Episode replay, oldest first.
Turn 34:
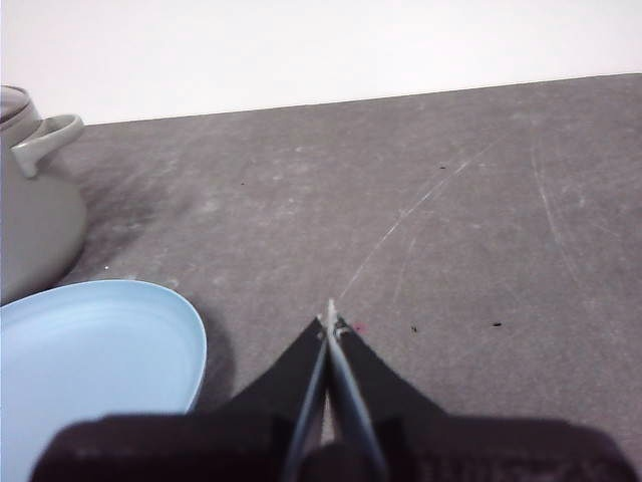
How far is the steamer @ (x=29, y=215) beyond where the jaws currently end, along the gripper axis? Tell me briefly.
About 8.1 inches, forward only.
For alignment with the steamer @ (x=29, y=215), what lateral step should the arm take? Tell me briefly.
Probably 8.7 inches left.
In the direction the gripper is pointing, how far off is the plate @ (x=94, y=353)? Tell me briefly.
Around 5.5 inches to go.
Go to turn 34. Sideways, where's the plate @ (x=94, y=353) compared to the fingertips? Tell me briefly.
6.1 inches left to line up with the plate @ (x=94, y=353).
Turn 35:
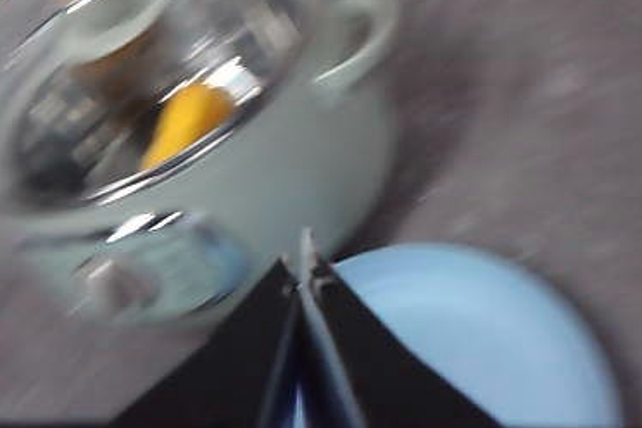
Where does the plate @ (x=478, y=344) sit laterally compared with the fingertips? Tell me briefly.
3.5 inches right or so.
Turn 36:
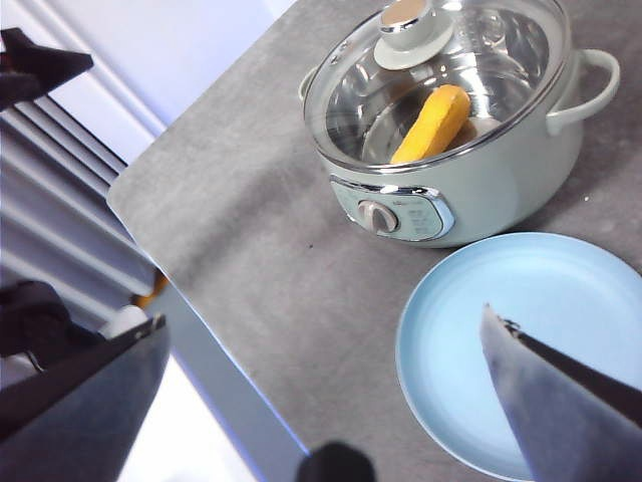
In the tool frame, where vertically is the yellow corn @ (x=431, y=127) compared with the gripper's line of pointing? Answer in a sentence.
Go 0.6 inches up.
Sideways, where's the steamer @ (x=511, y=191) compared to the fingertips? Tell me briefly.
Approximately 6.0 inches right.
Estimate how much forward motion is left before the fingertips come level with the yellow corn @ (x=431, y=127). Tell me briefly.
13.3 inches from the fingertips.
